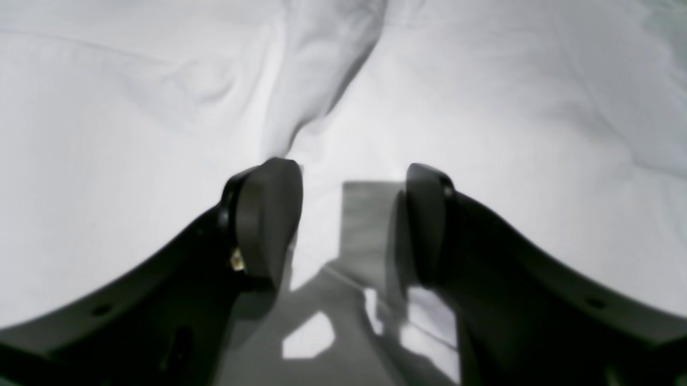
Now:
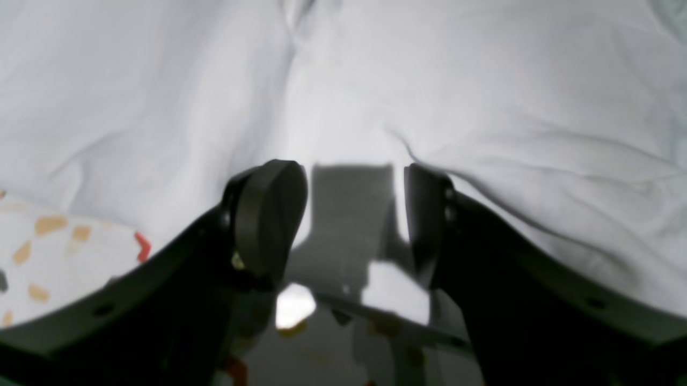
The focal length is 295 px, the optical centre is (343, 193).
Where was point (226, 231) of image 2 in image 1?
on the gripper
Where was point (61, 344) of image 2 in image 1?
on the gripper
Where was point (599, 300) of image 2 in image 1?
on the gripper
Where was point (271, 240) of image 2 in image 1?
on the gripper
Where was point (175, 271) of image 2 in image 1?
on the gripper
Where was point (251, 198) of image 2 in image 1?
on the gripper
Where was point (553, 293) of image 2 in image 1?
on the gripper
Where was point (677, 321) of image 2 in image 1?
on the gripper
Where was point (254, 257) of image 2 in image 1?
on the gripper
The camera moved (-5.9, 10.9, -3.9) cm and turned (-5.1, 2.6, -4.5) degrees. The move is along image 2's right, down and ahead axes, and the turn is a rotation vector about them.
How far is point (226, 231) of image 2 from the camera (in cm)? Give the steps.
In image 1: it moves with the camera, so can't triangulate
Depth by eye ≈ 8.2 cm
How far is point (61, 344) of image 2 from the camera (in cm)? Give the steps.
In image 1: it moves with the camera, so can't triangulate
Depth by eye ≈ 4.3 cm
